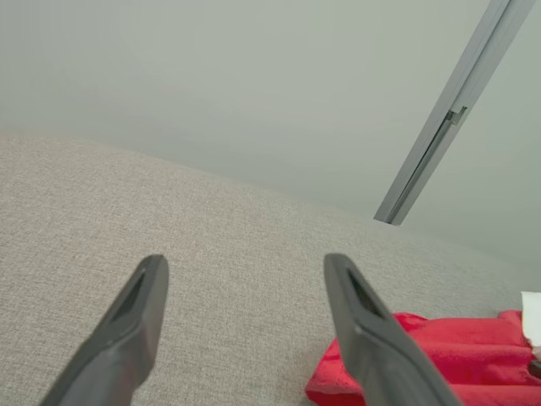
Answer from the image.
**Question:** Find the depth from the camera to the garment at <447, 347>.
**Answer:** 25.6 centimetres

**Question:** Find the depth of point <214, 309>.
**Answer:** 26.4 centimetres

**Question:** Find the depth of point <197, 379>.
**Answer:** 21.6 centimetres

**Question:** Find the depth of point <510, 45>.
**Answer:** 67.9 centimetres

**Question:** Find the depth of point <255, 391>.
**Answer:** 22.1 centimetres

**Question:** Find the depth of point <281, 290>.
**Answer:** 30.4 centimetres

